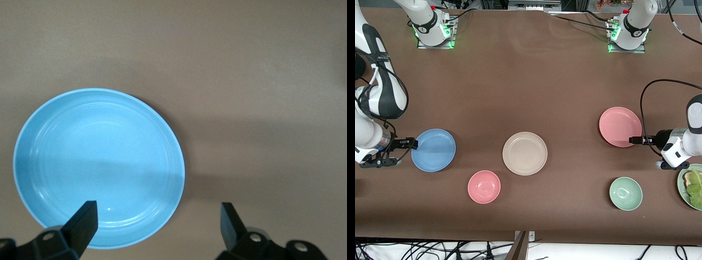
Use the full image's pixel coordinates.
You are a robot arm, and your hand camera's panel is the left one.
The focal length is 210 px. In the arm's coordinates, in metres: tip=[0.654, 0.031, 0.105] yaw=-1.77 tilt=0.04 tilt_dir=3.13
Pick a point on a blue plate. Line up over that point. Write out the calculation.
Blue plate: pixel (99, 165)
Where the gripper would land: (164, 167)
Error right in the image ≈ -0.082 m
Error up in the image ≈ 0.002 m
Image right, in the arm's axes = (cos(yaw), sin(yaw)) = (cos(-1.77), sin(-1.77)) = (-0.198, -0.980)
Image up, in the arm's axes = (-sin(yaw), cos(yaw)) = (0.980, -0.198)
Move = error right × image right + error up × image up = -0.082 × (-0.198, -0.980) + 0.002 × (0.980, -0.198) = (0.018, 0.080) m
Goal = tip + move = (0.654, 0.031) + (0.018, 0.080) = (0.672, 0.111) m
Distance to move = √(0.018² + 0.080²) = 0.082 m
Lined up before the move (within 0.02 m)? 0.082 ≥ 0.02, so no
